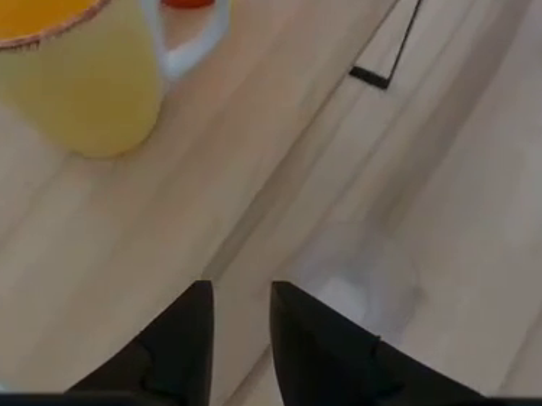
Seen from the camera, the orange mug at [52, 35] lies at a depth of 6 inches.
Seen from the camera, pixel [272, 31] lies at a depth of 11 inches.
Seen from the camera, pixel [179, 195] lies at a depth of 9 inches.
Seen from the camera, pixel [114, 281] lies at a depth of 9 inches.
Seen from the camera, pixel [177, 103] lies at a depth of 10 inches.
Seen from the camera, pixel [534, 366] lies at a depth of 14 inches.
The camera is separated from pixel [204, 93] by 10 inches.
